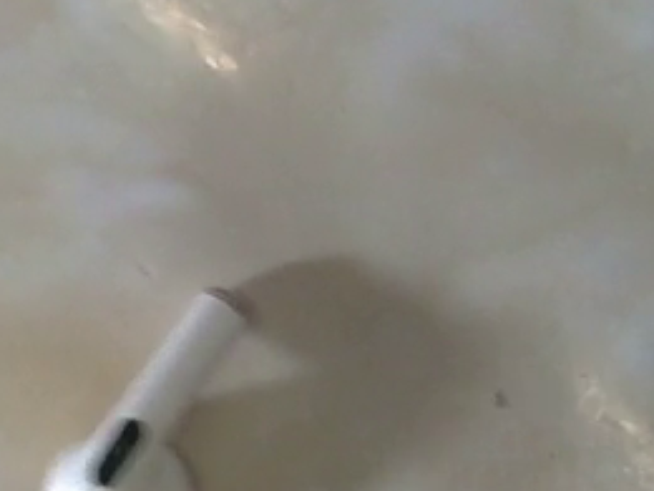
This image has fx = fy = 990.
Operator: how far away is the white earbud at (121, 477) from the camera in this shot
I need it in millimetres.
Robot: 113 mm, roughly.
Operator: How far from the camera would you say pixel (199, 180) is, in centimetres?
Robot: I'd estimate 10.9 cm.
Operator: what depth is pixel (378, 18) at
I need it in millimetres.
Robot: It's about 108 mm away.
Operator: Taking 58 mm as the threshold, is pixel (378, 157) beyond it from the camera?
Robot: yes
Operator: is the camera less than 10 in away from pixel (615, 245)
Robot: yes
